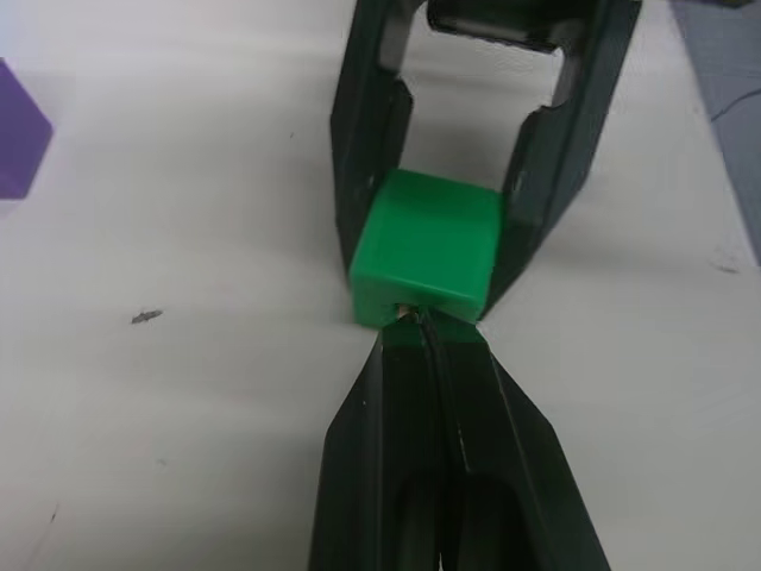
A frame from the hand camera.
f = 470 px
### If a sheet slid horizontally across the camera's lens and covered the lime green block located at (426, 249) before the purple block located at (25, 127), which side did it come in from, right or left?
right

### When shrinking the frame from the left edge only, which survives the crop longest, the lime green block located at (426, 249) or the purple block located at (25, 127)?
the lime green block

